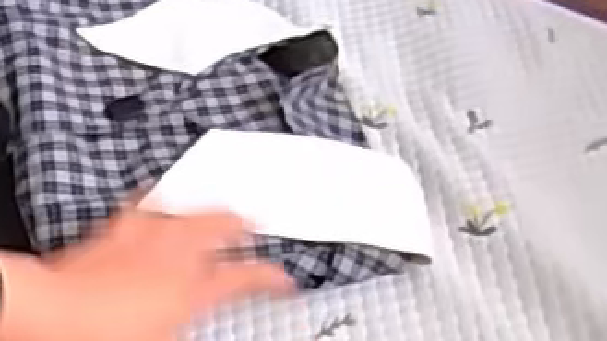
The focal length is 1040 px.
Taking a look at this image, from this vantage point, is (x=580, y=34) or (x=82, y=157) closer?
(x=82, y=157)

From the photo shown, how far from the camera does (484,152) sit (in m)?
0.855

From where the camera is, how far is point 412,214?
0.730 m

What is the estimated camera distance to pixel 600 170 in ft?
2.836

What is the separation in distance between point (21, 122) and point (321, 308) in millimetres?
246

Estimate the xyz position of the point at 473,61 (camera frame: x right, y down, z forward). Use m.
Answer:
(0.149, -0.097, 0.942)

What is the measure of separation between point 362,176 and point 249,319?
130 mm

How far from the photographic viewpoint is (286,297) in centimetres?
70.5

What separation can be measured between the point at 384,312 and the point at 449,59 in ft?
0.998

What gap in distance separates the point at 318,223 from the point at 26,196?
7.72 inches

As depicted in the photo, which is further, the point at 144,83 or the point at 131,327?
the point at 144,83

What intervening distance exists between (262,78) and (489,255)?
0.700 ft

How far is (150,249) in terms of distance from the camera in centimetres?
59.6

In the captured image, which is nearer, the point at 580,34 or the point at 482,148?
the point at 482,148

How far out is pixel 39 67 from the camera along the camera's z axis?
75.4 centimetres

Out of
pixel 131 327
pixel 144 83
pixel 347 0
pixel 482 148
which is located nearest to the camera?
pixel 131 327

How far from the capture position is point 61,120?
72.6 cm

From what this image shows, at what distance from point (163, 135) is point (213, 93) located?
63 mm

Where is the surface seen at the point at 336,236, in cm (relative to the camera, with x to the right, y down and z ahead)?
(2.2, 4.4, 70.7)

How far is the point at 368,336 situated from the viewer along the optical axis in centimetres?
69.9

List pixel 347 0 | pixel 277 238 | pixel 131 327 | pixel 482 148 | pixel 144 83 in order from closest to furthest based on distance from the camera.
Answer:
1. pixel 131 327
2. pixel 277 238
3. pixel 144 83
4. pixel 482 148
5. pixel 347 0

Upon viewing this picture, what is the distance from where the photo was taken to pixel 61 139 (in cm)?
71.5

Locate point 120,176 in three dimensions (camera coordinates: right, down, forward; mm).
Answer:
(-126, 4, 712)
